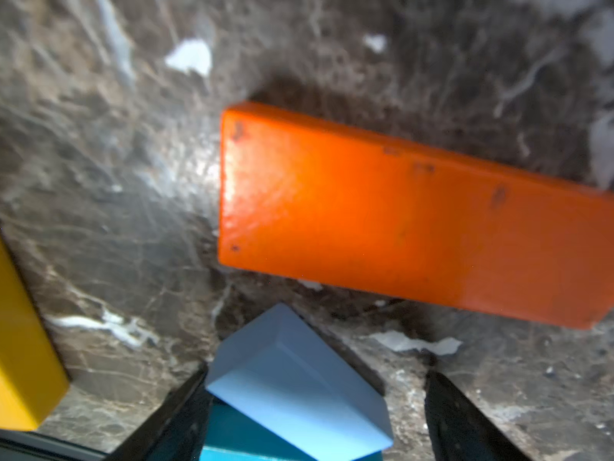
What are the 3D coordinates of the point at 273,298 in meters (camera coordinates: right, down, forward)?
(-0.010, 0.019, 0.076)

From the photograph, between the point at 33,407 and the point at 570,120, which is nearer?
the point at 570,120

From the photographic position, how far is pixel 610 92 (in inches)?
1.94

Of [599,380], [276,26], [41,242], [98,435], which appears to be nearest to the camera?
[276,26]

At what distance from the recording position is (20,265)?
7.3 cm

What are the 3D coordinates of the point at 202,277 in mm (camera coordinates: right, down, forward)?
(-29, 12, 73)

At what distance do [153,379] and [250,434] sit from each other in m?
0.041

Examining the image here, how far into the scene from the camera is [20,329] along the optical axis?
7.5 centimetres

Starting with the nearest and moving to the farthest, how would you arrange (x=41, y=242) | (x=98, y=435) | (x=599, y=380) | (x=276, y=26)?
(x=276, y=26), (x=41, y=242), (x=599, y=380), (x=98, y=435)

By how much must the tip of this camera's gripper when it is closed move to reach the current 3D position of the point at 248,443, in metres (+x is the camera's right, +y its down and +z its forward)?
(-0.026, 0.023, 0.004)

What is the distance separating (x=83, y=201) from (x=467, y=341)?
0.378 feet

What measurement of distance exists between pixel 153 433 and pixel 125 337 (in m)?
0.032

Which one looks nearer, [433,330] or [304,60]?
[304,60]

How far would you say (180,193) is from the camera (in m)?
0.062

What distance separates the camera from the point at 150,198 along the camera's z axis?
6.3cm

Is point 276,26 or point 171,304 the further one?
point 171,304

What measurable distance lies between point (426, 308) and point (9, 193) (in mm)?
111

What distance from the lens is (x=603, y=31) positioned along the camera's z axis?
0.148 feet

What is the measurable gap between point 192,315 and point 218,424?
0.162 feet

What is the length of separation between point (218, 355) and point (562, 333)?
109 millimetres

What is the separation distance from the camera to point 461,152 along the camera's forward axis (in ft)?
0.182

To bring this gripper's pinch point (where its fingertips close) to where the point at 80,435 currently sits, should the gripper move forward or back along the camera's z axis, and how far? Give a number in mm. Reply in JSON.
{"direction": "forward", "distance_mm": 22}

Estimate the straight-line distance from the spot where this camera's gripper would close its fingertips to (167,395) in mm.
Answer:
58

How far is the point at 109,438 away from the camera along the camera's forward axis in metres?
0.117

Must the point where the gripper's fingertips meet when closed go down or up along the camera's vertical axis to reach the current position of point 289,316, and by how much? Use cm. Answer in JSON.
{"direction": "up", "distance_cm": 2.9}

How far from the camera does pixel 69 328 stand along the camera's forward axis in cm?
8.4

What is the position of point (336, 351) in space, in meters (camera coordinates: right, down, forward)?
(0.010, 0.038, 0.086)
